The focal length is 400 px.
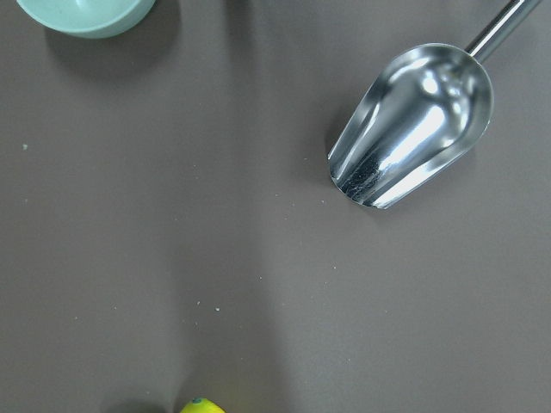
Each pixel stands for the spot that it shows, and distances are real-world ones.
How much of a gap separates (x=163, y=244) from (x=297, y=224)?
13.0 cm

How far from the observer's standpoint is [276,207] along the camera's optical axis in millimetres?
374

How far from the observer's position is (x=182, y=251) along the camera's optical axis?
0.38m

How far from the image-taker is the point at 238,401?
1.240 feet

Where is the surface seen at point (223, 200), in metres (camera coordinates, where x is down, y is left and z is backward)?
(-0.005, 0.050, -0.377)

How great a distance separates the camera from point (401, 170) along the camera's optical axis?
344 mm

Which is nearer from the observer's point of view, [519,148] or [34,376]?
[519,148]

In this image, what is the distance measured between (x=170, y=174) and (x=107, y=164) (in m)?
0.06

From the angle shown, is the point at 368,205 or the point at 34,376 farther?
the point at 34,376

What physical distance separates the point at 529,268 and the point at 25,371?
49.0cm

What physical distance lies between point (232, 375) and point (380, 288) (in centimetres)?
16.2

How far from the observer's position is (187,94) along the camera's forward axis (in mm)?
379

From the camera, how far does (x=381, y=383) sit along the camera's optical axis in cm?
36.9

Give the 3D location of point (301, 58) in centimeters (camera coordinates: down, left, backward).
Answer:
(-13.7, -2.3, -37.1)

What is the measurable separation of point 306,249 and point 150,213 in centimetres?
15.3

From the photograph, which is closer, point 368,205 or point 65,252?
point 368,205

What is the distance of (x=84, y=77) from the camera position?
0.39m

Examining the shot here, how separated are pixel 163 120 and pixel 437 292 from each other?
11.93 inches

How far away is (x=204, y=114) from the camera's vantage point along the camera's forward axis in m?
0.38

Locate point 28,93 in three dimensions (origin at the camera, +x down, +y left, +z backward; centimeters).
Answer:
(-11.0, 24.3, -38.9)

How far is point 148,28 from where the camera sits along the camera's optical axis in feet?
1.25
